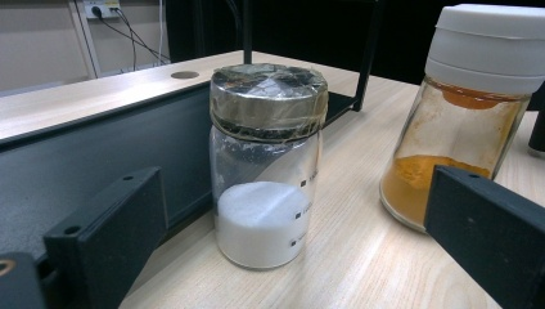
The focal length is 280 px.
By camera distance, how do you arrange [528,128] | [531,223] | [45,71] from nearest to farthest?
[531,223]
[528,128]
[45,71]

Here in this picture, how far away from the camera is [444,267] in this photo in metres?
0.16

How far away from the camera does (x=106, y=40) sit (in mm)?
1447

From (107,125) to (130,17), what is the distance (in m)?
1.54

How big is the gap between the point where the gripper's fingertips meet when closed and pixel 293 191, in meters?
0.02

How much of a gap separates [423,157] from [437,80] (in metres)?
0.04

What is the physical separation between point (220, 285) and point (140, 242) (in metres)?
0.08

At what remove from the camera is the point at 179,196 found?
7.47 inches

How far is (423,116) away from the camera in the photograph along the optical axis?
160 millimetres

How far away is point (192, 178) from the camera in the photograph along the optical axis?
208 mm

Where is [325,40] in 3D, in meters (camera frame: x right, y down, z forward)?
(0.165, -0.355, 0.864)

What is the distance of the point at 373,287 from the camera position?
0.14 meters

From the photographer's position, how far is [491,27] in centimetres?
12.4

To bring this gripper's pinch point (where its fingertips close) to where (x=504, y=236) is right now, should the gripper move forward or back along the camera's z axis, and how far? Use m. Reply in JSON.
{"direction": "back", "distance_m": 0.047}

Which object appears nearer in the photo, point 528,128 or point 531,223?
point 531,223

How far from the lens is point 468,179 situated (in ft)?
0.26

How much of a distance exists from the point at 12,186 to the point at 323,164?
0.23 metres

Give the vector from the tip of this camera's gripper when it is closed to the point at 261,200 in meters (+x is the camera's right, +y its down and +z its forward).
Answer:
(-0.015, 0.014, 0.017)

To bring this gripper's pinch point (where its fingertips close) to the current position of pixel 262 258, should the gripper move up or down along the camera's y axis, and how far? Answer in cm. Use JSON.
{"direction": "down", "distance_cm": 4.7}

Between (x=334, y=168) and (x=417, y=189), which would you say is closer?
(x=417, y=189)

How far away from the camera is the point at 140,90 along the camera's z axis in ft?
1.32

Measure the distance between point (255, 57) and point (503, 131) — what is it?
0.50 m

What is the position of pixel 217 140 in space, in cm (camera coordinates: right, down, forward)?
(-2.5, -0.6, 12.8)

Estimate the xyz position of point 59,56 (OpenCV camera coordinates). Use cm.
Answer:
(-102.0, -47.3, 132.6)

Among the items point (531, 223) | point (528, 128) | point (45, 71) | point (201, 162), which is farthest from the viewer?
point (45, 71)

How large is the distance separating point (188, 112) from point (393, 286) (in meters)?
0.25

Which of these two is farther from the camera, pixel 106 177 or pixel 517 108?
pixel 106 177
